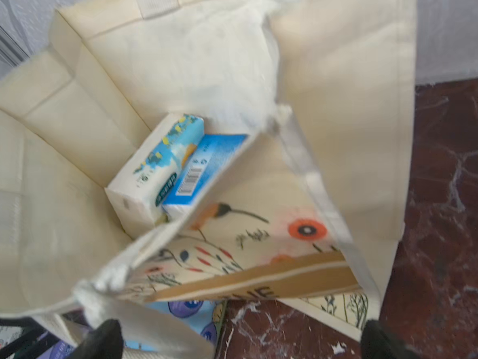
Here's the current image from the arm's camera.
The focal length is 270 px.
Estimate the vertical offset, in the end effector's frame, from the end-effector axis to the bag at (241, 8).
Move 4.1 in up.
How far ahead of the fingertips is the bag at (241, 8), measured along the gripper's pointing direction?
Close to 8.6 in.
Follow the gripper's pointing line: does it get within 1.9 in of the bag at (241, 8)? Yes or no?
no
